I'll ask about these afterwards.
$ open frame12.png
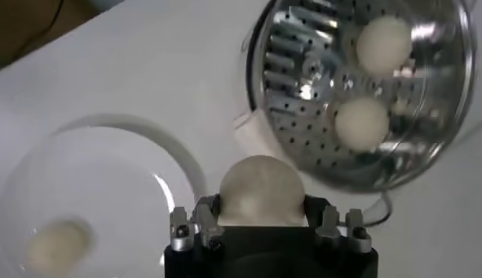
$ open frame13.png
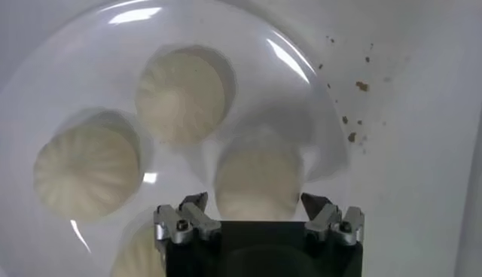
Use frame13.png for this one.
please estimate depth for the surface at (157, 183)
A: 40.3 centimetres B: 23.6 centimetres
B
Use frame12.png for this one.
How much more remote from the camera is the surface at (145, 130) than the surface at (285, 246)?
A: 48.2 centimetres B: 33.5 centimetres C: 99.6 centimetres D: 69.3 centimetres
B
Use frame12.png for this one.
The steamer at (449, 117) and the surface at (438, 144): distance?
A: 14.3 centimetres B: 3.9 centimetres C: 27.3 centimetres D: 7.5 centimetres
B
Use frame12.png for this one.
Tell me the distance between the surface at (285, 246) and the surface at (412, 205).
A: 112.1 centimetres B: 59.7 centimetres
B
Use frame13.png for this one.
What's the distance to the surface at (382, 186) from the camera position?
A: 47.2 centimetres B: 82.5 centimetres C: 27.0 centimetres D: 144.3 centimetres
C
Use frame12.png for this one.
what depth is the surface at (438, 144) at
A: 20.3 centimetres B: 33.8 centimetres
B
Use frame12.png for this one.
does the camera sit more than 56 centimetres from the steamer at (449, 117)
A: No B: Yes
A
